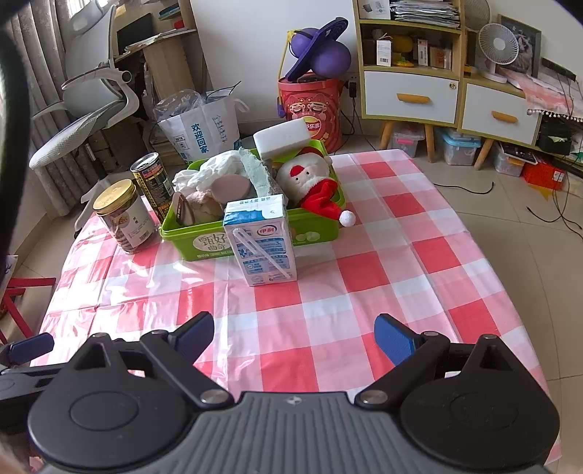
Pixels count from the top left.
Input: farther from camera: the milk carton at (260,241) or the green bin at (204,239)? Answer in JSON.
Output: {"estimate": "green bin"}
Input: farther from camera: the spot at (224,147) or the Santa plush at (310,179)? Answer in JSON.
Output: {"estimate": "spot at (224,147)"}
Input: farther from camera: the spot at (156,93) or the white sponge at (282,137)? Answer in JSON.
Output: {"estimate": "spot at (156,93)"}
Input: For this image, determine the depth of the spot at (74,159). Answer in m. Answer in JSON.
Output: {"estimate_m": 1.188}
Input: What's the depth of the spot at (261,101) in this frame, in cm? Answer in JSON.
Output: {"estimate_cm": 126.3}
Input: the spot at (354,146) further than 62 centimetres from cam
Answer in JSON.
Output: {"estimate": true}
